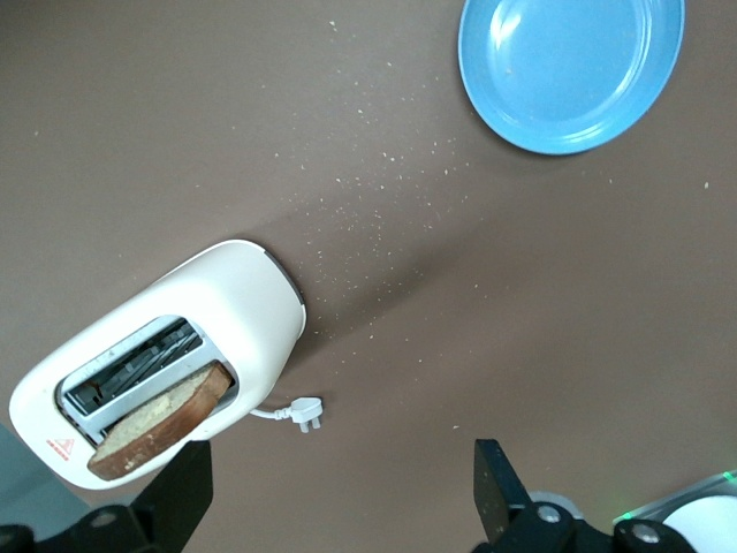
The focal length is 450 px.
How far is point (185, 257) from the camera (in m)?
0.487
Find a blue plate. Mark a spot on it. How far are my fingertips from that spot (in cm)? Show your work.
Where the fingertips would meet: at (344, 450), depth ≈ 16.4 cm
Blue plate: at (561, 74), depth ≈ 42.3 cm
Ahead = object depth − fingertip depth = 42.3 − 16.4 = 25.9 cm
Right of the fingertips ≈ 19.0 cm
Down from the fingertips ≈ -26.0 cm
Distance = √(ahead² + right² + down²) = √(25.9² + 19.0² + (-26.0)²) = 41.3 cm
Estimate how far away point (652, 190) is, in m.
0.461
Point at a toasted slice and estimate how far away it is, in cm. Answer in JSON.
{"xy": [167, 417], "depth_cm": 30.0}
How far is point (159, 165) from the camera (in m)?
0.459
